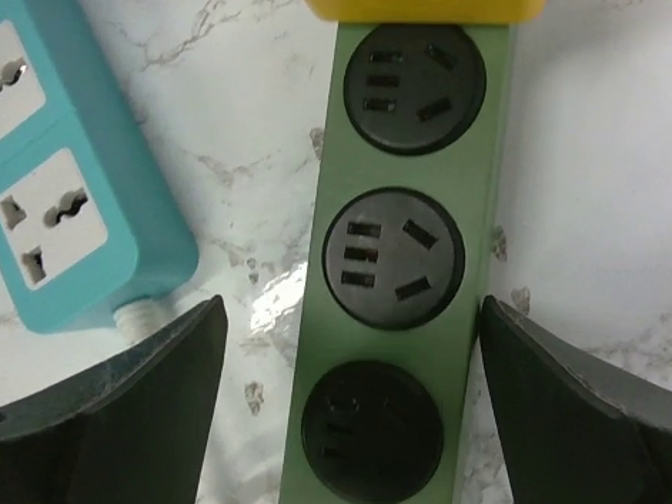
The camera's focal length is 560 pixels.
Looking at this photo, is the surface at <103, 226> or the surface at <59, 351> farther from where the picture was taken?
Looks like the surface at <59, 351>.
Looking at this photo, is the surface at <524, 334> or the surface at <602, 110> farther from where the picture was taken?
Looks like the surface at <602, 110>.
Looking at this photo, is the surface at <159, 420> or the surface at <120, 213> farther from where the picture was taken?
Looks like the surface at <120, 213>.
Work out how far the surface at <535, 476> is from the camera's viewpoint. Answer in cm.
It's roughly 10cm from the lens.
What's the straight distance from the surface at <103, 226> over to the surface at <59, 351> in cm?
Just about 7cm.
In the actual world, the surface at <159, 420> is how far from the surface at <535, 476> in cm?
Approximately 7cm.
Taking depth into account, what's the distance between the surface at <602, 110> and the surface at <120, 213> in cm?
14cm
